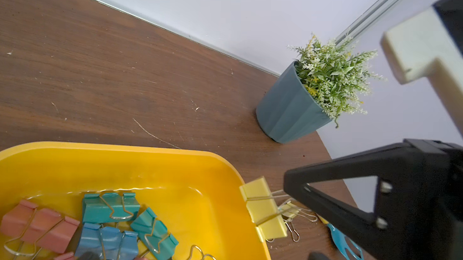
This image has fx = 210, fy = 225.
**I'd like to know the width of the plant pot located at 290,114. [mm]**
It measures about 118 mm.

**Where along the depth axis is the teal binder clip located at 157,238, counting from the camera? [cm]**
About 22.1 cm.

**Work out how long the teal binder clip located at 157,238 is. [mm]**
About 52 mm, I think.

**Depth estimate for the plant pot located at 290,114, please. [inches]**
It's 16.1 in away.

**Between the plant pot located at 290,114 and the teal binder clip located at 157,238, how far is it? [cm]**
31.7 cm or so.

